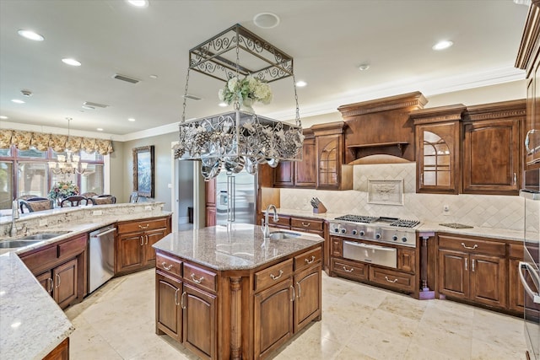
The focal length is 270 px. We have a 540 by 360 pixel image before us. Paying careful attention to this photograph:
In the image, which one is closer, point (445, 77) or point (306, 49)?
point (306, 49)

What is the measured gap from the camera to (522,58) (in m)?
1.96

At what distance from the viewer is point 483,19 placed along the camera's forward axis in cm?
233

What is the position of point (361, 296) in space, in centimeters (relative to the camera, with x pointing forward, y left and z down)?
(347, -117, 149)

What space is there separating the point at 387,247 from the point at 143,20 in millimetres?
3676

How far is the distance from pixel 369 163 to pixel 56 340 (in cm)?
419

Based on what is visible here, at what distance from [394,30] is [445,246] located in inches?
98.7

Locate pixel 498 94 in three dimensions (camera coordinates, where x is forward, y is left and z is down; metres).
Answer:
(3.39, -2.85, -1.06)

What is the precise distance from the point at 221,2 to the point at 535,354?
3.22 metres

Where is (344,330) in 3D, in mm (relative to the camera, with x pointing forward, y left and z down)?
(2684, -736, 1481)

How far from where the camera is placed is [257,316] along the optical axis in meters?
2.05

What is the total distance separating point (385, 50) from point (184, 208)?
21.2ft

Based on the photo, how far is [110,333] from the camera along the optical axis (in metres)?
2.62

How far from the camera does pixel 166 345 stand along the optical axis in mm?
2436

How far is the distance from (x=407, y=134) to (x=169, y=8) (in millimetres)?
3258

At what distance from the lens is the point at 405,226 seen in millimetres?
3488

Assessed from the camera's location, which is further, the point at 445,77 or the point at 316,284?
the point at 445,77

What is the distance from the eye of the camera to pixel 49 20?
2.30 meters

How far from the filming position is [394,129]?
12.7 feet

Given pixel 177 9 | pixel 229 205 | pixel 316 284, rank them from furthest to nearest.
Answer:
pixel 229 205 → pixel 316 284 → pixel 177 9

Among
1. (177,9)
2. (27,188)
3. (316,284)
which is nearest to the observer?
(177,9)

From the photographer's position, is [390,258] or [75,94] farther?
[75,94]

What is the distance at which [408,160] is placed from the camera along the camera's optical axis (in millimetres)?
3836
